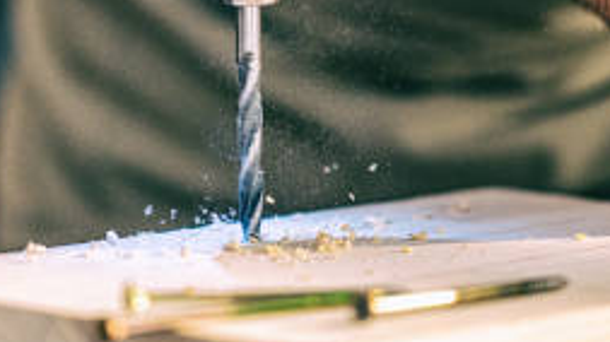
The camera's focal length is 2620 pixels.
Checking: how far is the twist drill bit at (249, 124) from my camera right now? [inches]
35.2 inches
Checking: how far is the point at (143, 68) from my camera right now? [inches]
48.0 inches
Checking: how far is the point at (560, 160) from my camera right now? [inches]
44.3 inches
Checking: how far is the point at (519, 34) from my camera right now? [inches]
43.5 inches
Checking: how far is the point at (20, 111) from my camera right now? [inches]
51.5 inches
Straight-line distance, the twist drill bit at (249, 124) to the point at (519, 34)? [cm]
24.3 centimetres
